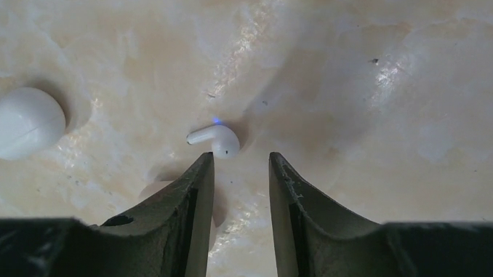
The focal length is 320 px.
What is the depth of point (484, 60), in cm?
12.7
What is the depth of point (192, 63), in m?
0.16
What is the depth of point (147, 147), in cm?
19.6
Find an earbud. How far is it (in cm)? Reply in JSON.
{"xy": [217, 133], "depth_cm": 17.1}
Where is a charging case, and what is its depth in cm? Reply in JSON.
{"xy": [19, 126], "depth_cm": 18.5}
